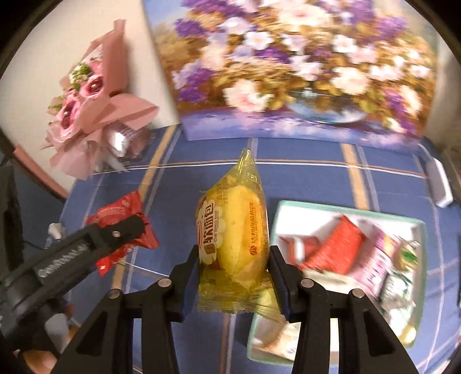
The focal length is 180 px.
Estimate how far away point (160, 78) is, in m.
0.323
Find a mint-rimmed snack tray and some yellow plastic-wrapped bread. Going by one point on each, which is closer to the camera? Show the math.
Mint-rimmed snack tray: pixel (345, 211), depth ≈ 23.3 cm
Yellow plastic-wrapped bread: pixel (233, 230), depth ≈ 9.7 cm
Comparison: 9.7 < 23.3
Answer: yellow plastic-wrapped bread
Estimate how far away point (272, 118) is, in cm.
32.0
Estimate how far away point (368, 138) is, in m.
0.288
